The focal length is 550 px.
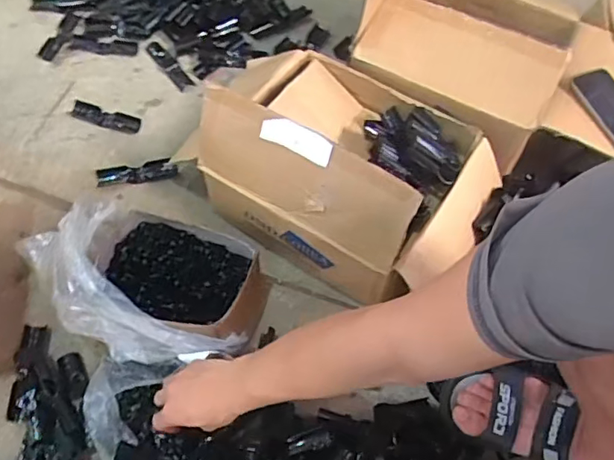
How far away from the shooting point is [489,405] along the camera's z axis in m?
0.681

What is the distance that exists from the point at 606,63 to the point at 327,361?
725mm

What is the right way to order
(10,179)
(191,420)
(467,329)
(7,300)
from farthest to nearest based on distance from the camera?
(10,179) > (7,300) > (191,420) > (467,329)

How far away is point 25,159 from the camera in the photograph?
2.957 feet

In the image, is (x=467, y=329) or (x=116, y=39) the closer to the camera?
(x=467, y=329)

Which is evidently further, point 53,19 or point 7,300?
point 53,19

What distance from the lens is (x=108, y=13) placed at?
3.468 ft

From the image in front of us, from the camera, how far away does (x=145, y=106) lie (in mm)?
964

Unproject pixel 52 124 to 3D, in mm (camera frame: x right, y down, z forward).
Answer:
(-439, -181, 941)

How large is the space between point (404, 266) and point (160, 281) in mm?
341

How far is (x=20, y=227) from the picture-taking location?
85.3 centimetres

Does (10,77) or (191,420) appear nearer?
(191,420)

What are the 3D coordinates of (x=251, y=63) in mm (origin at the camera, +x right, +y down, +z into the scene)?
(-97, -293, 962)

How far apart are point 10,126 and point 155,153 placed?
27.1cm

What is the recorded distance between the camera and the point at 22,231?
33.44 inches

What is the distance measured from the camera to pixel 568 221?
32.9cm

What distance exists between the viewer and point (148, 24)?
3.323 feet

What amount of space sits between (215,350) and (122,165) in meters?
0.366

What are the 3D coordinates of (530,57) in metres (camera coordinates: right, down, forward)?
(0.351, -0.271, 0.862)

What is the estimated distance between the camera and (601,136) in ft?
2.679

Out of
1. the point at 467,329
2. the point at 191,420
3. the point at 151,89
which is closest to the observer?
the point at 467,329

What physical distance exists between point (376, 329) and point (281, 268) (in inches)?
15.53

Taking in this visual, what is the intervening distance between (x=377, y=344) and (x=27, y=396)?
502 millimetres
